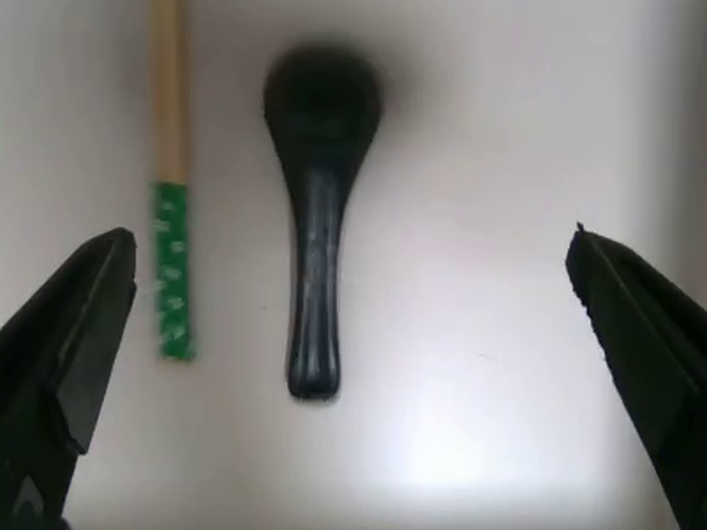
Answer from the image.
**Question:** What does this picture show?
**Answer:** A black spoon and a thin wooden stick with a green patterned end lie on a pale surface between two dark gripper fingers.

**Question:** Work out how far pixel (x=535, y=523) is from the camera's viewpoint. In cm, please.
**Answer:** 28.4 cm

**Question:** how far away is the black spoon at (x=316, y=229) from the camera in this shot
In cm, please.
**Answer:** 22.0 cm

**Question:** What is the distance between pixel (x=535, y=523) and pixel (x=600, y=194), measured point to point, in cm?
**Answer:** 16.1 cm

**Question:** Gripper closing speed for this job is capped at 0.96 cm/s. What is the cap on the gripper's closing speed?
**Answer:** The closing speed is capped at 0.96 cm/s.

**Question:** Can you measure the black spoon at (x=316, y=229) to pixel (x=263, y=229), in cm?
**Answer:** 3.3 cm

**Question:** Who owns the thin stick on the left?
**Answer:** Can't tell from the photo.

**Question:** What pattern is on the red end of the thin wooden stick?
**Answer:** The decorated end of the stick is green, not red, and it has small pale markings.

